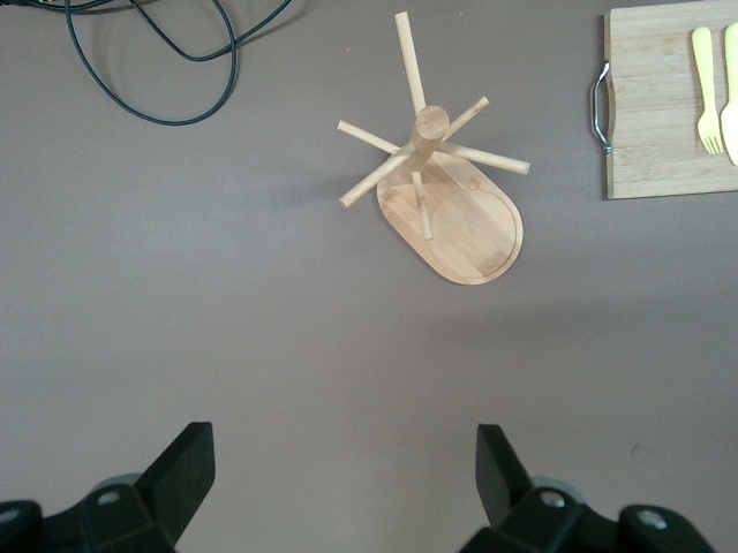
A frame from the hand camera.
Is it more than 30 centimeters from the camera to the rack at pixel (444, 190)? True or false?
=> true
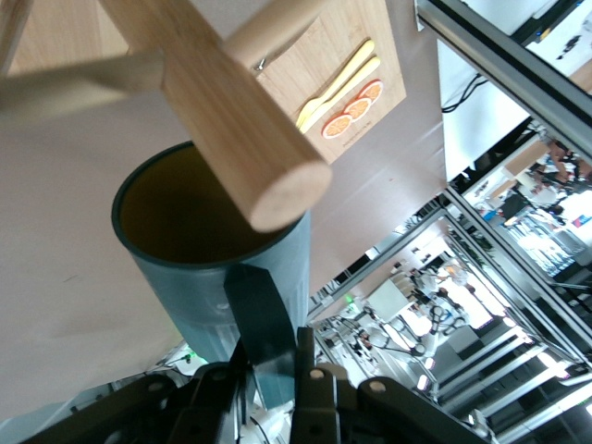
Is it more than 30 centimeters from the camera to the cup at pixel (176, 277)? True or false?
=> false
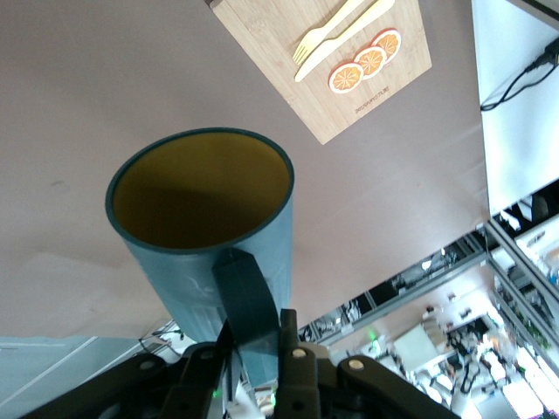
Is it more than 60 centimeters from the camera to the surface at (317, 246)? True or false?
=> true
